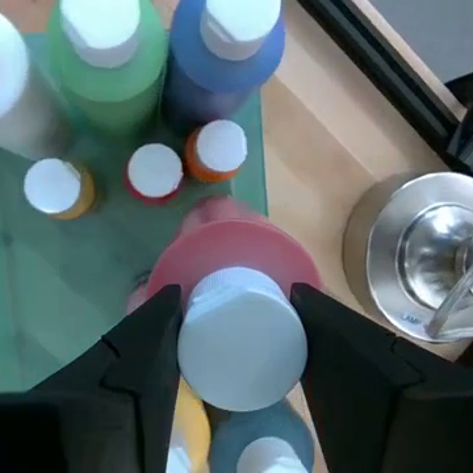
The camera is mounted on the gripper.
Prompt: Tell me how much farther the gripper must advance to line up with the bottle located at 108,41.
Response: 6.7 cm

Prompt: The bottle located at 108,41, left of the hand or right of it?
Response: left

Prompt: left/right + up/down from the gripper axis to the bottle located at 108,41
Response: 4.4 cm to the left, then 6.6 cm up

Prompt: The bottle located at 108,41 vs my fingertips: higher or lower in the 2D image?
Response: higher

